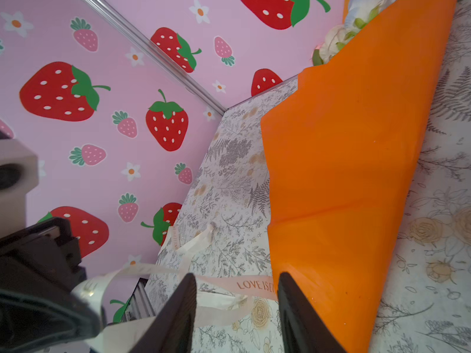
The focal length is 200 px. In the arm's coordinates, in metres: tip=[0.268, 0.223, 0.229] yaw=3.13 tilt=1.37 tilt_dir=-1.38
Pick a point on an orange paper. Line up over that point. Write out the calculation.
Orange paper: pixel (343, 134)
Going straight down, the gripper lands at: (388, 342)
Gap right in the picture ~ 0.072 m (measured in the arm's xy plane; from this camera angle, the point appears left of the landing spot)
Gap up in the picture ~ 0.215 m
Picture right, in the arm's axes = (cos(yaw), sin(yaw)) = (cos(3.13), sin(3.13)) = (-1.000, 0.012)
Picture up, in the arm's axes = (-sin(yaw), cos(yaw)) = (-0.012, -1.000)
Move = gap right * picture right + gap up * picture up = 0.072 * (-1.000, 0.012) + 0.215 * (-0.012, -1.000) = (-0.075, -0.214) m
Goal = tip + move = (0.268, 0.223) + (-0.075, -0.214) = (0.193, 0.009) m
Length of the move = sqrt((-0.075)**2 + (-0.214)**2) = 0.227 m
Lined up already (within 0.02 m)? 0.227 >= 0.02, so no
